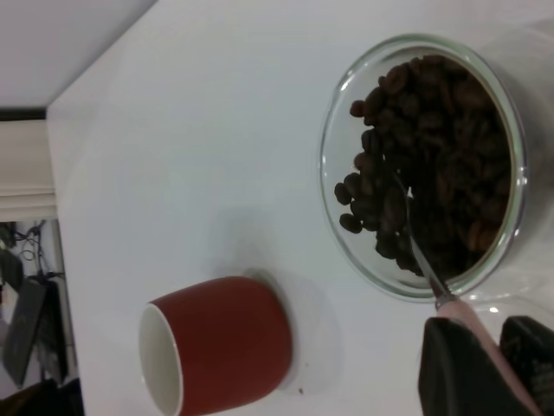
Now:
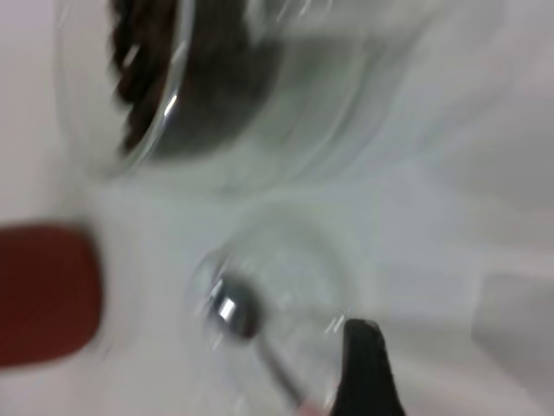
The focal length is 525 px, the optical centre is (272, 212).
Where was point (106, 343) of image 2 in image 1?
[296, 383]
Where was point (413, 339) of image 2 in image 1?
out of view
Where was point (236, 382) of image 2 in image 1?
out of view
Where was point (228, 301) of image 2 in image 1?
hidden
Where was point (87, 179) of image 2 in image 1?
[265, 230]
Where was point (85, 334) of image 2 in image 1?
[279, 376]
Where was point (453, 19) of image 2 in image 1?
out of view
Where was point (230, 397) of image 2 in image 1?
out of view
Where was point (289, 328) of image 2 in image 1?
hidden
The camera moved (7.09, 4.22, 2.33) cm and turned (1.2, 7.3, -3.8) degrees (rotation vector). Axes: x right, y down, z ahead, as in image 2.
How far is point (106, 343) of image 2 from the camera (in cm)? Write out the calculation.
Match in image 1: (296, 383)
Lens distortion: small
With the camera's turn undone = (296, 383) rotated by (-1.2, -7.3, 3.8) degrees = (217, 395)
Disparity in x = 217 - 106 = 111 px
Pixels from centre = 217 - 272 = -55 px
Depth = (focal length * move right - pixels from centre * move ahead) / disparity = (525 * 7.09 - (-55) * 2.33) / 111 = (3722.25 - (-128.15)) / 111 = 3850.4 / 111 = 34.7 cm
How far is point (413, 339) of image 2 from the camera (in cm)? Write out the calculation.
Match in image 1: out of view, so can't triangulate
Estimated depth ≈ 17.5 cm
